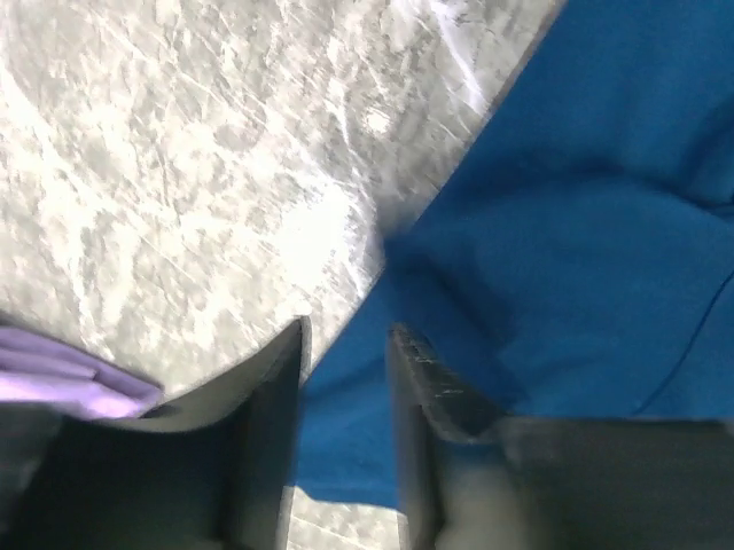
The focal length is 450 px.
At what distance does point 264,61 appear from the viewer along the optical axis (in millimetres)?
187

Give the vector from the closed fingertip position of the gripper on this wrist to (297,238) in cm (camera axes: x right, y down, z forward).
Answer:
(-2.6, -3.6, 6.6)

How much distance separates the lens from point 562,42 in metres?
0.171

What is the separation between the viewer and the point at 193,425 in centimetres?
6.2

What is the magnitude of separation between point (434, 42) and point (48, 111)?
0.176 metres

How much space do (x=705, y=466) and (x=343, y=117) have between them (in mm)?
184

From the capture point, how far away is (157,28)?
186 millimetres

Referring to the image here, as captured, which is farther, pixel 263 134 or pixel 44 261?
pixel 44 261

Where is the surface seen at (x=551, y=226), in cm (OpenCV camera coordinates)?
(8.0, -2.2, 19.3)

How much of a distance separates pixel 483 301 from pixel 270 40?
148 mm

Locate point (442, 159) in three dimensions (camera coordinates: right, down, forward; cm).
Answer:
(3.3, -5.1, 19.5)

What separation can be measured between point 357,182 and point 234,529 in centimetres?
15.7

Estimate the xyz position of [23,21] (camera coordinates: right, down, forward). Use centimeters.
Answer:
(-14.6, -11.0, 19.1)

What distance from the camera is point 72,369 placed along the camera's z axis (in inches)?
9.48

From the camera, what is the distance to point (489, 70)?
7.10 inches

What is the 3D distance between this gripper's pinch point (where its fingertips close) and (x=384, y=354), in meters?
0.084

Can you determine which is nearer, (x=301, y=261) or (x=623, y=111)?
(x=623, y=111)

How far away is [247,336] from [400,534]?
0.580 ft

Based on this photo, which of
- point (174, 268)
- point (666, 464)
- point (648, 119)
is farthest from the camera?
point (174, 268)

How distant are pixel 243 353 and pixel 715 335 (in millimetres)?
230

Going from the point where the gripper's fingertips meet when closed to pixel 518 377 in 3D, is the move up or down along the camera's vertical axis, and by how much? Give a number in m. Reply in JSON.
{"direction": "down", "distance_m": 0.033}

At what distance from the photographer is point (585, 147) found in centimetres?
18.1

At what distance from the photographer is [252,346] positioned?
0.240 metres

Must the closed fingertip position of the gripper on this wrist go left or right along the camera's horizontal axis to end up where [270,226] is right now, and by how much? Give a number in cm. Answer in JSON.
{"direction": "left", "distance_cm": 3.9}

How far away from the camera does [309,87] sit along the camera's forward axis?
0.190 metres

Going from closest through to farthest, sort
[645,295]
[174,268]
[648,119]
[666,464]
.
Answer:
[666,464], [648,119], [645,295], [174,268]

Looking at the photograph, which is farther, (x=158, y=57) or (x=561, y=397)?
(x=561, y=397)
